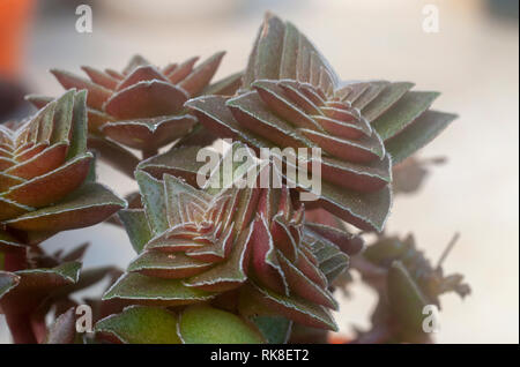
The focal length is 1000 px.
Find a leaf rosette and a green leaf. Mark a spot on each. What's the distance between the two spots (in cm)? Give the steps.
Leaf rosette: pixel (325, 121), depth ≈ 16.4 cm
Green leaf: pixel (73, 211), depth ≈ 16.1 cm
Offset across the image ≈ 4.3 cm
Depth offset = 16.4 - 16.1 = 0.3 cm
Distance = √(offset across the image² + depth offset²) = √(4.3² + 0.3²) = 4.3 cm
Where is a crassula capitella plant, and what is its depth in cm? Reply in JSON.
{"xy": [143, 105], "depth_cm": 17.8}
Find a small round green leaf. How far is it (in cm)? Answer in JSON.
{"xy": [140, 326], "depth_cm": 16.0}
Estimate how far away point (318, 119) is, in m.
0.165
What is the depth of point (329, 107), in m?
0.167
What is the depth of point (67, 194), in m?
0.166
